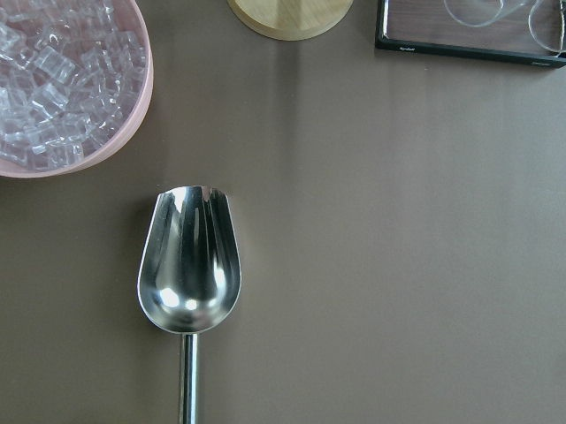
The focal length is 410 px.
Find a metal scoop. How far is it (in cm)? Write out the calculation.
Location: (189, 269)
Endpoints: (141, 305), (233, 305)
Size in the image = 233 - 141 = 92 px
Physical size ≈ 8.6 cm
Depth = focal length · physical size / size in the image = 410 · 8.6 / 92 = 38.3 cm
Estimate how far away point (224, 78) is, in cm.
44.0
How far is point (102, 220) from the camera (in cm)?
42.7
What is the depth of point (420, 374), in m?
0.429
